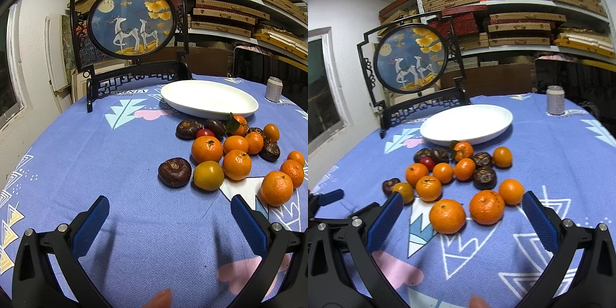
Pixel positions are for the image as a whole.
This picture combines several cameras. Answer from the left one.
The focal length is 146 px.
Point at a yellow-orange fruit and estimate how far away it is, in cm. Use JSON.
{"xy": [208, 175], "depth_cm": 15.9}
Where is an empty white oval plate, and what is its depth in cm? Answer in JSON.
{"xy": [208, 98], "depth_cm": 38.5}
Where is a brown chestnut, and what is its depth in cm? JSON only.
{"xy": [174, 172], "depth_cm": 17.4}
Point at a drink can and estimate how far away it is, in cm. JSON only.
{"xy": [273, 89], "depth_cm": 39.6}
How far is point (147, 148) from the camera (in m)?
0.236
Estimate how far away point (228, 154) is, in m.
0.181
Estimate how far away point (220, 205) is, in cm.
15.7
